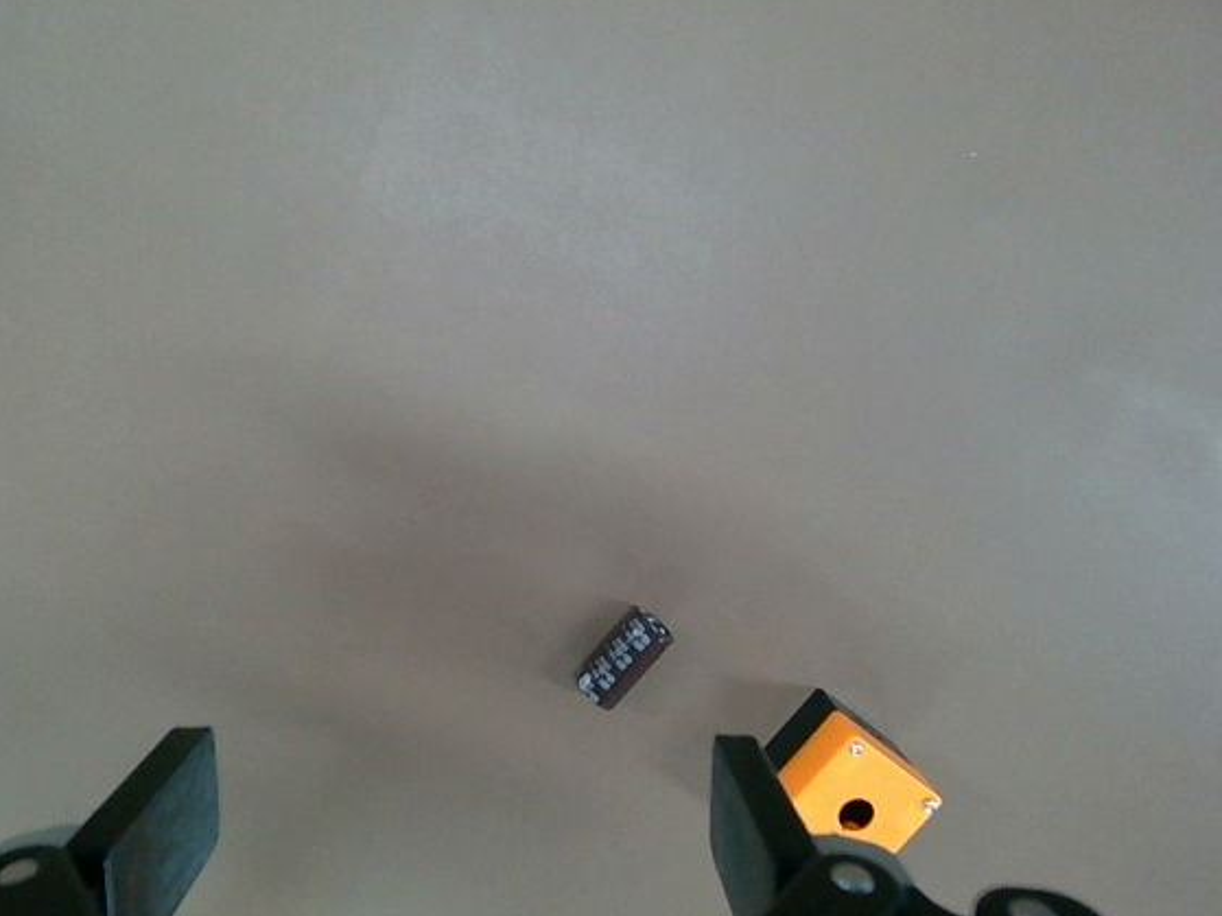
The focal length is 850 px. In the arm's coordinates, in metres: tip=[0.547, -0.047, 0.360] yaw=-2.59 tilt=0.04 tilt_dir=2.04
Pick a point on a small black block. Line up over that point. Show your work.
Small black block: at (624, 659)
Spot straight below the gripper: (506, 454)
Error right in the picture ≈ 0.069 m
Error up in the picture ≈ -0.124 m
Picture right, in the arm's axes = (cos(yaw), sin(yaw)) = (cos(-2.59), sin(-2.59)) = (-0.852, -0.524)
Picture up, in the arm's axes = (-sin(yaw), cos(yaw)) = (0.524, -0.852)
Move = error right · picture right + error up · picture up = 0.069 · (-0.852, -0.524) + (-0.124) · (0.524, -0.852) = (-0.124, 0.069) m
Target = tip + move = (0.547, -0.047) + (-0.124, 0.069) = (0.423, 0.022) m
Distance to move = √((-0.124)² + 0.069²) = 0.142 m
Lined up before moving (within 0.02 m)? 0.142 ≥ 0.02, so no
